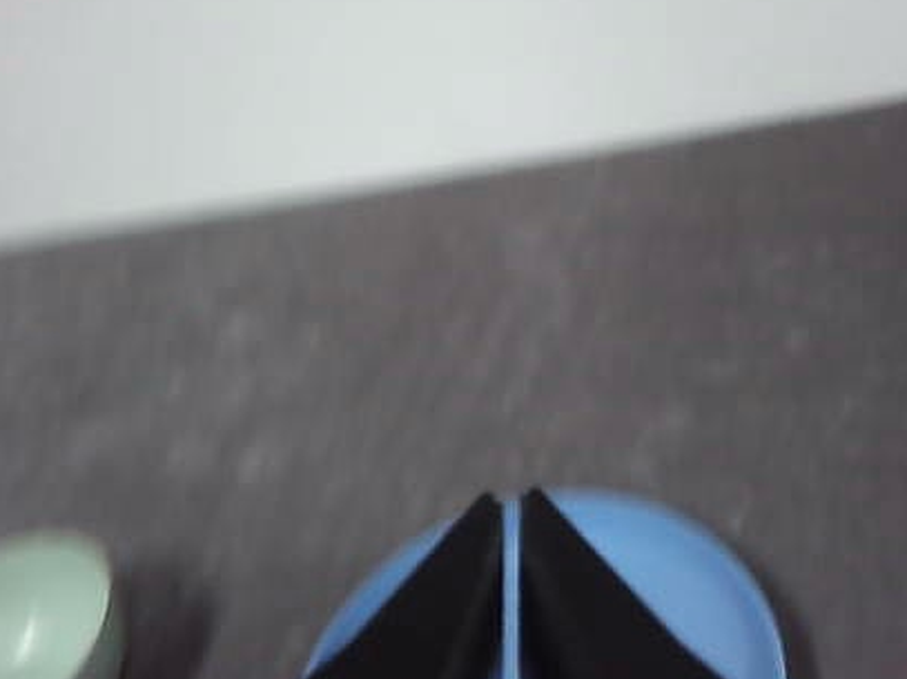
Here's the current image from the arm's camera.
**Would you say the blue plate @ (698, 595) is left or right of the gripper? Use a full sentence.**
The side of the gripper that the blue plate @ (698, 595) is on is the right.

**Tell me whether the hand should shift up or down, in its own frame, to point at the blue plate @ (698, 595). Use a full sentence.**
For pointing at the blue plate @ (698, 595), the required vertical shift in the gripper frame is down.

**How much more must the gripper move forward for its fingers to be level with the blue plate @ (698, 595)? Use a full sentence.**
Counting only the direction the gripper points, the blue plate @ (698, 595) is ahead of the jaw tips by 24.5 centimeters.

